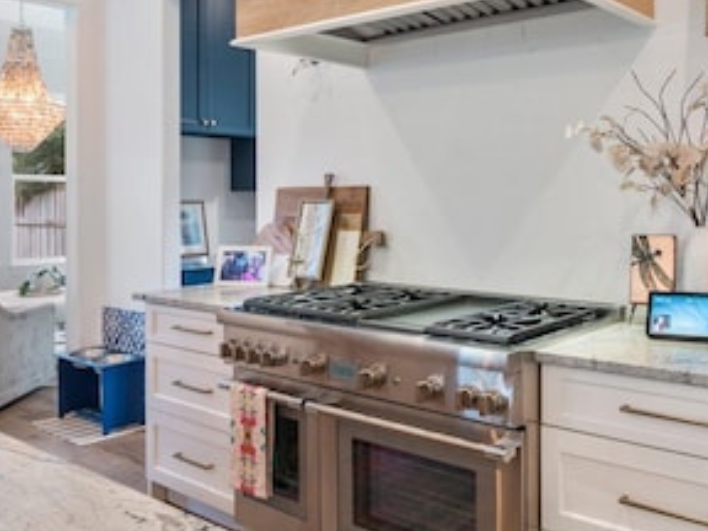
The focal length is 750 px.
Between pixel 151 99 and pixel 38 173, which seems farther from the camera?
pixel 38 173

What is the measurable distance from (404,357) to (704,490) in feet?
2.63

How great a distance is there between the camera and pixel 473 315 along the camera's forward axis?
220 cm

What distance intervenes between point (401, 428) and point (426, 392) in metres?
0.14

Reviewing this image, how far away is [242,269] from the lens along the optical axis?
338 centimetres

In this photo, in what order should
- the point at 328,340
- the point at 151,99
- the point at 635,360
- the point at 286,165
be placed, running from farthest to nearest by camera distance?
the point at 151,99
the point at 286,165
the point at 328,340
the point at 635,360

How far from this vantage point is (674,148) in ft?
6.39

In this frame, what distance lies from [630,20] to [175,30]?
268 cm

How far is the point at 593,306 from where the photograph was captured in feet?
7.45

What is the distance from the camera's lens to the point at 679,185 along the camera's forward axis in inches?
77.9

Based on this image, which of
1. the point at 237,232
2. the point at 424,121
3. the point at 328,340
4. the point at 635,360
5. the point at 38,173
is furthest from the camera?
the point at 38,173

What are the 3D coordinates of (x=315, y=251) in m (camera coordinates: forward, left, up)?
(3.07, 0.13, 0.06)

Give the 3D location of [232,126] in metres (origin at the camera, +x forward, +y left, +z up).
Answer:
(5.26, 0.79, 0.95)

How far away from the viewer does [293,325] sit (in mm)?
2344

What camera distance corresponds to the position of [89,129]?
14.7 ft

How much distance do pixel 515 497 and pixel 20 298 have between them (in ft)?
17.8

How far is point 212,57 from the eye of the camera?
203 inches

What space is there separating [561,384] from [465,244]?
3.30ft

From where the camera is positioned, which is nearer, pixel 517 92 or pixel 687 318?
pixel 687 318

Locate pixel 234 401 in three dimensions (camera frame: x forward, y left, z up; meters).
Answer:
(2.55, 0.36, -0.43)

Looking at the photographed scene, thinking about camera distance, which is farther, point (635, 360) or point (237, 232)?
point (237, 232)

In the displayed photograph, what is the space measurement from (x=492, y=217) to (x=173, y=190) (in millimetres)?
2093

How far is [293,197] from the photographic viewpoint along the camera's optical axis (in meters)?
3.29
